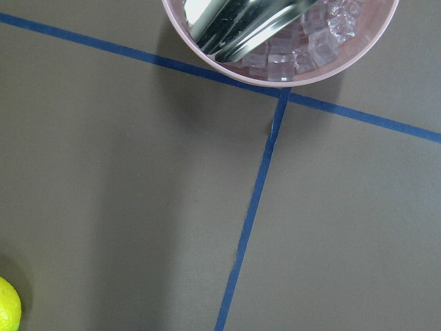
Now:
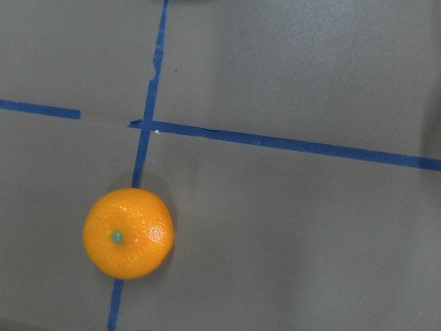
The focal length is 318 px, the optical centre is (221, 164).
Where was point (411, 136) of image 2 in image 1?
[148, 35]
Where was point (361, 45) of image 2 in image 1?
out of view
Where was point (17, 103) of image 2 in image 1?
out of view
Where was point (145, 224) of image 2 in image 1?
out of view
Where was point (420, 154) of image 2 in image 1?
[153, 51]
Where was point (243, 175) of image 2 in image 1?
[10, 52]
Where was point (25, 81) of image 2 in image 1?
out of view
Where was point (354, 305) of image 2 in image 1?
[89, 165]
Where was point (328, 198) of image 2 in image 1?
[78, 79]
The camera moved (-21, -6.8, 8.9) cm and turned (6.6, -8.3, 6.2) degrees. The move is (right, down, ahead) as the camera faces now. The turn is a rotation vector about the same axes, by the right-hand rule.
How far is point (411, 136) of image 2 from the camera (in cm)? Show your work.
In image 1: (148, 35)
Lens distortion: small
Without the rotation = (148, 35) rotated by (-6.6, 8.3, -6.2) degrees = (186, 84)
Disparity in x = 186 − 411 = -225 px
Pixels from centre = 186 − 221 = -35 px
Depth = (focal length × move right − pixels from centre × move ahead) ÷ disparity = (318 × (-21) − (-35) × 8.9) ÷ (-225) = (-6678 − (-311.5)) ÷ (-225) = -6366.5 ÷ (-225) = 28.3 cm
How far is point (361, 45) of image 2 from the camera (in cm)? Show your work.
In image 1: out of view, so can't triangulate
Depth by eye ≈ 29.5 cm
